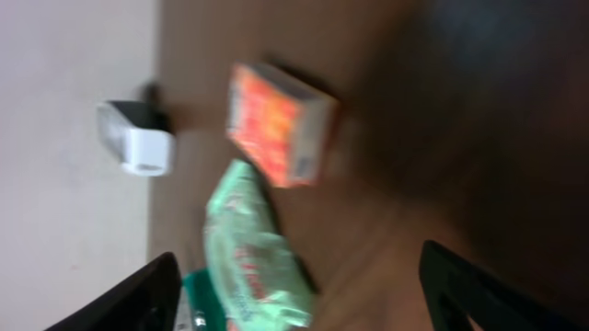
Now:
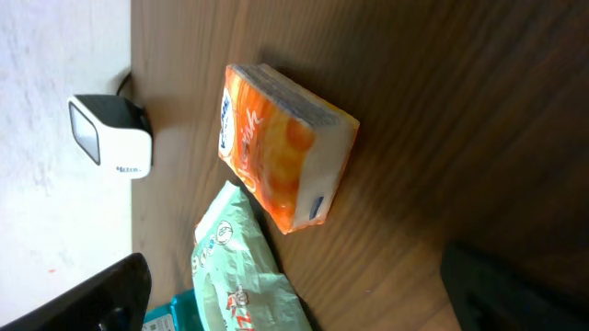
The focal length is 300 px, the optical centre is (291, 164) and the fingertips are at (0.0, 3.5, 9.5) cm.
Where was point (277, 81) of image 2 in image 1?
[274, 72]
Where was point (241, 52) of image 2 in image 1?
[247, 55]
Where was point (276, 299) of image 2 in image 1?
[274, 254]
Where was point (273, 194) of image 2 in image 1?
[272, 155]
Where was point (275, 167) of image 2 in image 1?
[273, 133]
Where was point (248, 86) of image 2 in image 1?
[252, 75]
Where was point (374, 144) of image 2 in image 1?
[348, 116]
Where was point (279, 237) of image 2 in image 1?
[279, 205]
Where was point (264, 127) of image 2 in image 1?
[264, 104]
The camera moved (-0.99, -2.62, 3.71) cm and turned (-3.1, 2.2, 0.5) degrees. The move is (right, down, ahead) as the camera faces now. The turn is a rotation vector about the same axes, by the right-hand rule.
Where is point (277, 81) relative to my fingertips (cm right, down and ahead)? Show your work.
In image 1: (274, 72)
Lens distortion: small
Without the rotation = (274, 72) rotated by (3.1, -2.2, -0.5) degrees = (261, 54)
Parallax in y = 54 - 81 = -27 px
Pixels from centre = 54 - 164 = -110 px
Depth = (focal length · move down - pixels from centre · move ahead) / parallax = (300 · (-2.62) - (-110) · 3.71) / (-27) = (-786 - (-408.1)) / (-27) = -377.9 / (-27) = 14.0 cm
Right of the camera = (x - centre x) · depth / focal length = (277 - 291) · 14.0 / 300 = -0.7 cm
Down from the camera = (y - centre y) · depth / focal length = (81 - 164) · 14.0 / 300 = -3.9 cm
From the fingertips = (right, down, depth) - fingertips = (-0.7, -3.9, 14.0) - (0.0, 3.5, 9.5) = (-0.7, -7.4, 4.5) cm
Between the fingers? no
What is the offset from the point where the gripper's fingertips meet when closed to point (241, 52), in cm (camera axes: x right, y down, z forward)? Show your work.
In image 1: (247, 55)
Lens distortion: small
Without the rotation = (247, 55) rotated by (3.1, -2.2, -0.5) degrees = (233, 36)
Parallax in y = 36 - 52 = -16 px
Pixels from centre = 36 - 164 = -128 px
Depth = (focal length · move down - pixels from centre · move ahead) / parallax = (300 · (-2.62) - (-128) · 3.71) / (-16) = (-786 - (-474.88)) / (-16) = -311.12 / (-16) = 19.4 cm
Right of the camera = (x - centre x) · depth / focal length = (241 - 291) · 19.4 / 300 = -3.2 cm
Down from the camera = (y - centre y) · depth / focal length = (52 - 164) · 19.4 / 300 = -7.2 cm
From the fingertips = (right, down, depth) - fingertips = (-3.2, -7.2, 19.4) - (0.0, 3.5, 9.5) = (-3.2, -10.7, 9.9) cm
Between the fingers? no
